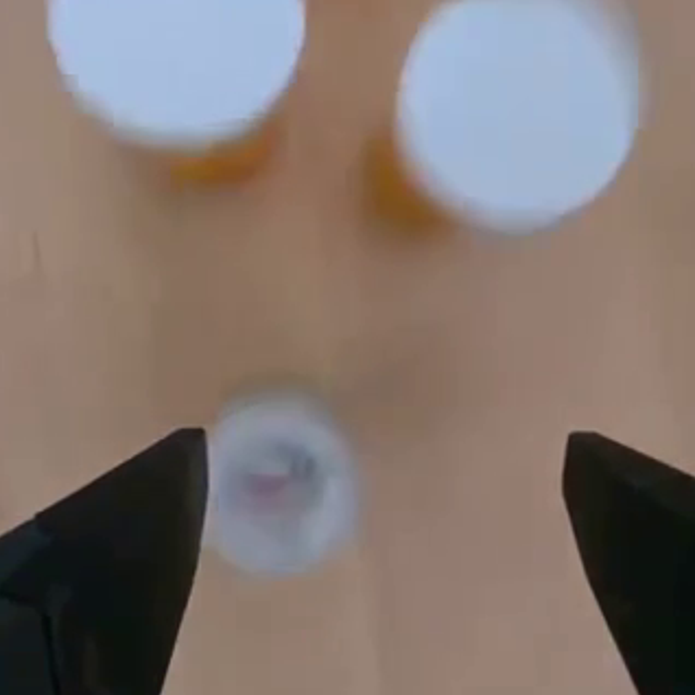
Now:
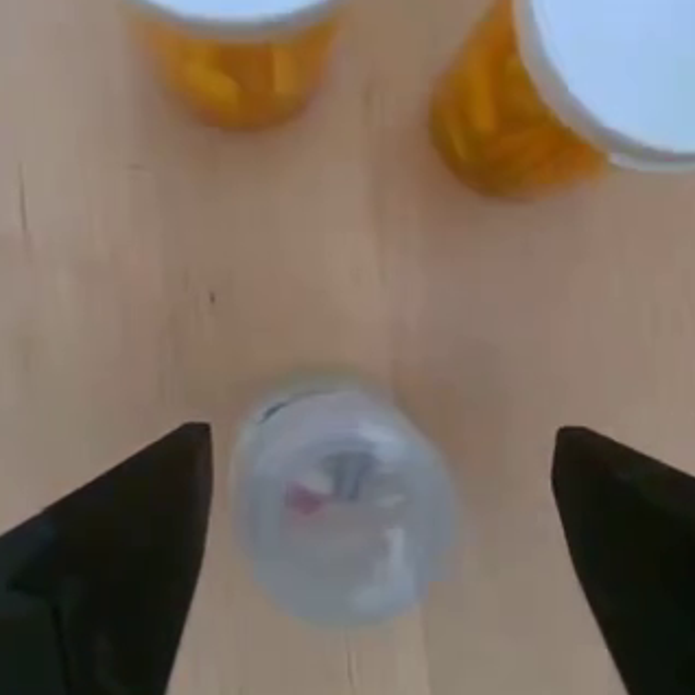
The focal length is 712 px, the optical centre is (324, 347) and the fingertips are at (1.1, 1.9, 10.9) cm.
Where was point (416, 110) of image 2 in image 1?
[354, 165]
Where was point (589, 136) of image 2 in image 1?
[458, 205]
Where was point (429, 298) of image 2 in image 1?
[367, 318]
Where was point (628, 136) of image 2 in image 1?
[487, 202]
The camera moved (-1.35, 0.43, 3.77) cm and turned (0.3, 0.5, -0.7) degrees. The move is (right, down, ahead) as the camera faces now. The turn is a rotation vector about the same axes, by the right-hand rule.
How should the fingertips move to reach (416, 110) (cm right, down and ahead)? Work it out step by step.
Same point in image 1: (354, 165)
Lens distortion: small
Without the rotation = (354, 165) rotated by (-0.3, -0.5, 0.7) degrees = (350, 169)
Shift in x = 350 - 416 = -66 px
Pixels from centre = 350 - 324 = 26 px
Depth = (focal length * move right - pixels from centre * move ahead) / shift = (712 * (-1.35) - 26 * 3.77) / (-66) = (-961.2 - 98.02) / (-66) = -1059.22 / (-66) = 16.0 cm
Right of the camera = (x - centre x) * depth / focal length = (416 - 324) * 16.0 / 712 = 2.1 cm
Down from the camera = (y - centre y) * depth / focal length = (110 - 347) * 16.0 / 712 = -5.3 cm
Offset = (right, down, depth) - fingertips = (2.1, -5.3, 16.0) - (1.1, 1.9, 10.9) = (1.0, -7.2, 5.1) cm
Would closing now pinch that exact spot? no
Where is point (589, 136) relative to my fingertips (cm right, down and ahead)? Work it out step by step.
Same point in image 1: (458, 205)
Lens distortion: small
Without the rotation = (458, 205) rotated by (-0.3, -0.5, 0.7) degrees = (453, 211)
Shift in x = 453 - 589 = -136 px
Pixels from centre = 453 - 324 = 129 px
Depth = (focal length * move right - pixels from centre * move ahead) / shift = (712 * (-1.35) - 129 * 3.77) / (-136) = (-961.2 - 486.33) / (-136) = -1447.53 / (-136) = 10.6 cm
Right of the camera = (x - centre x) * depth / focal length = (589 - 324) * 10.6 / 712 = 3.9 cm
Down from the camera = (y - centre y) * depth / focal length = (136 - 347) * 10.6 / 712 = -3.1 cm
Offset = (right, down, depth) - fingertips = (3.9, -3.1, 10.6) - (1.1, 1.9, 10.9) = (2.8, -5.0, -0.3) cm
Would closing now pinch that exact spot? no
